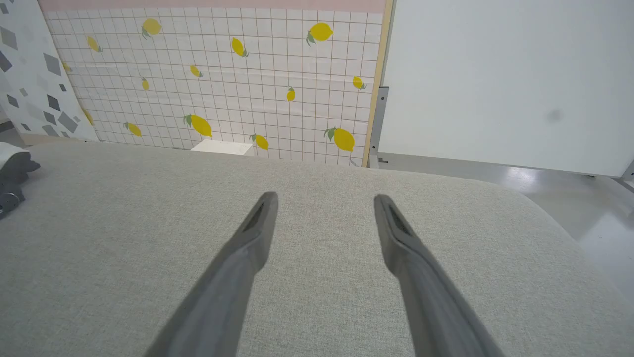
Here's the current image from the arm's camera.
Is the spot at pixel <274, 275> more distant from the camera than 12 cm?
Yes.
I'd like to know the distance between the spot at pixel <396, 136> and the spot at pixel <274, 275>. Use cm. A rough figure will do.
That's roughly 96 cm.
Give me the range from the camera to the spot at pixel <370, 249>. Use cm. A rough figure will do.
The depth is 28 cm.
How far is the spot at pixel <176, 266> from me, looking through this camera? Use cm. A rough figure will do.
Around 25 cm.
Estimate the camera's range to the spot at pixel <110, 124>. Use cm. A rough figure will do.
The spot at pixel <110, 124> sits about 107 cm away.
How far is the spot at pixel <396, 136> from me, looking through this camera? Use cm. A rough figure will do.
107 cm, roughly.
